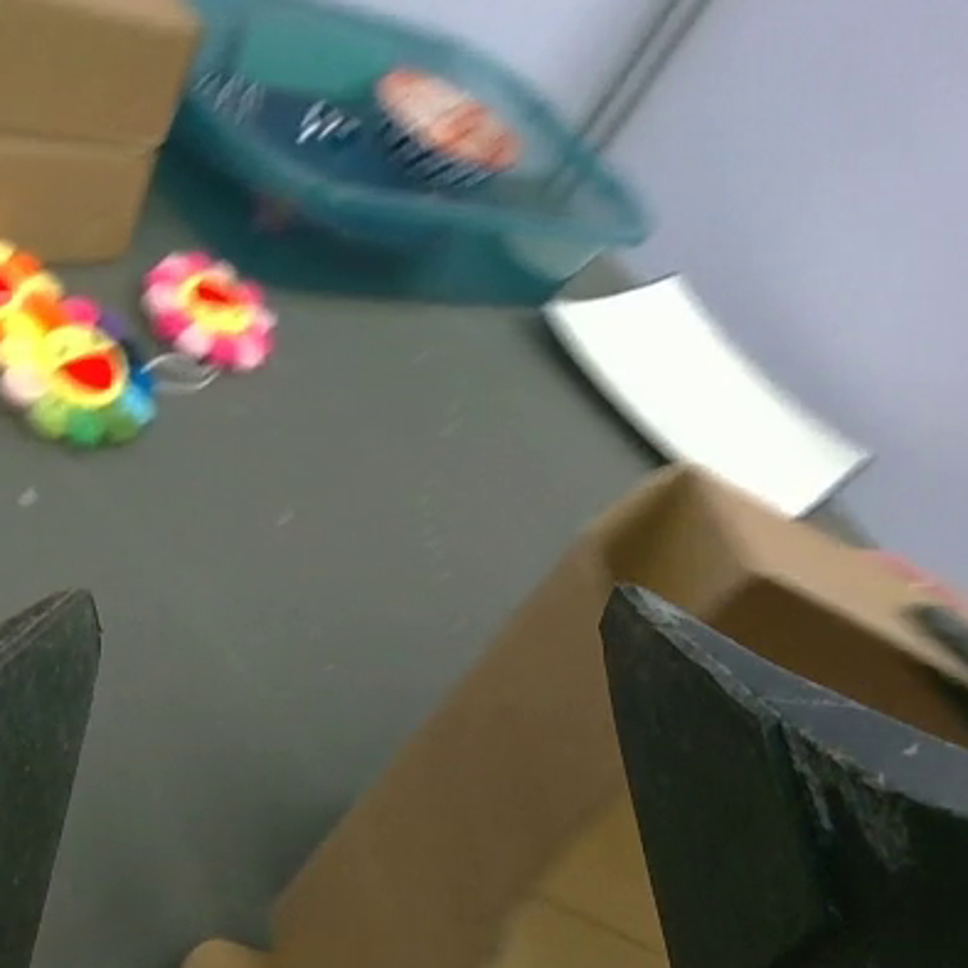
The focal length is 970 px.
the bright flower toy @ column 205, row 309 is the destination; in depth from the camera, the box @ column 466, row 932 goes farther
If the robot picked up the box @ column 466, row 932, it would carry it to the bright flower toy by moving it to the left in the frame.
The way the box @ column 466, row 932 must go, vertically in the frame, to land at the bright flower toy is up.
